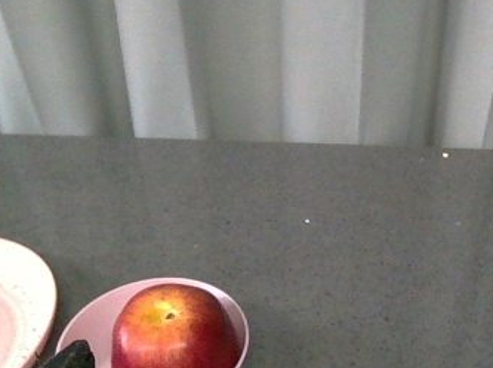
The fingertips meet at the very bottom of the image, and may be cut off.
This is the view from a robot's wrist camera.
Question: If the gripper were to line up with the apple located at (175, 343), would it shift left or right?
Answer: Left

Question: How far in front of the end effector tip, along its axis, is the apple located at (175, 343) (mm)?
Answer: 185 mm

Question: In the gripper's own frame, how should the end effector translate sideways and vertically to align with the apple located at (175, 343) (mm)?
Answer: Left by 74 mm, then down by 160 mm

